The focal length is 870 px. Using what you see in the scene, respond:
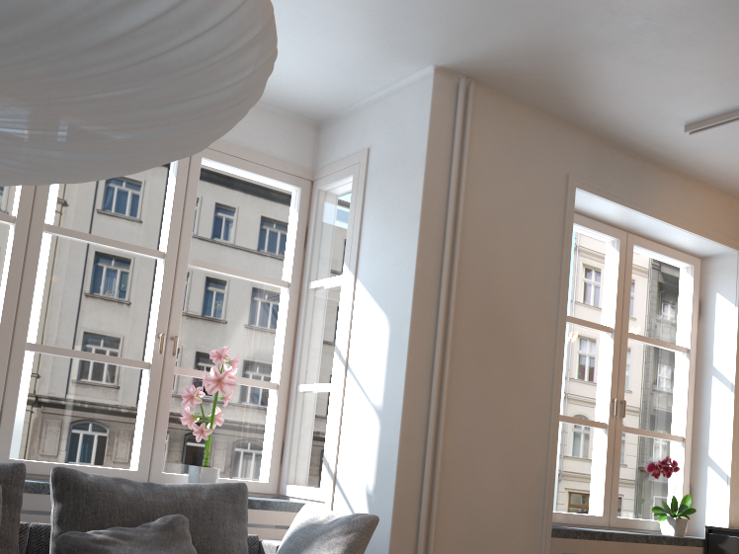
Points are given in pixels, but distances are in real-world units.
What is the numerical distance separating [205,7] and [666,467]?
416 centimetres

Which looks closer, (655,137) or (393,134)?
(393,134)

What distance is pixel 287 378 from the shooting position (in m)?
4.43

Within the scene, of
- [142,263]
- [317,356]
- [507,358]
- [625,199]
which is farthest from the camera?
[142,263]

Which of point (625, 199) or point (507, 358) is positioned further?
point (625, 199)

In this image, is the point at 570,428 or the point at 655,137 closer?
the point at 655,137

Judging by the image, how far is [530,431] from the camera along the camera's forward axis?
4.07m

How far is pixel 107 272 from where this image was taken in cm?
5296

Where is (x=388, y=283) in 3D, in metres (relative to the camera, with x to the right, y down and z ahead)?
(0.09, 0.03, 3.93)

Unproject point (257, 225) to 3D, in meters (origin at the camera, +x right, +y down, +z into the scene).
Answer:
(-7.04, -3.19, 55.15)

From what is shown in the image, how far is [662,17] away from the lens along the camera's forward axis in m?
3.44

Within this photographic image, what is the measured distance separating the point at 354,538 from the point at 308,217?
2079 mm

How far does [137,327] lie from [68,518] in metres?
51.3

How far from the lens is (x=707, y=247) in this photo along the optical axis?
521cm

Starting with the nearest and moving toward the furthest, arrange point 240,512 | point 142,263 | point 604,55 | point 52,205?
1. point 240,512
2. point 604,55
3. point 52,205
4. point 142,263

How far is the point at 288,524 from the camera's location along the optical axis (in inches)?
156

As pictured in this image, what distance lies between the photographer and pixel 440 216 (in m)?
3.91

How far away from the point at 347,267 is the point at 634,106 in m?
1.53

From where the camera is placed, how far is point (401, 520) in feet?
11.7

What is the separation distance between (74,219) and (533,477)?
52649 mm

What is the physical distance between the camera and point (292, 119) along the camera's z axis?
466 cm

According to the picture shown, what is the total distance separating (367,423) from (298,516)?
67 centimetres

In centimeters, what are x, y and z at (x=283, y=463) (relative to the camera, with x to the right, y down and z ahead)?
(-44, 94, 433)
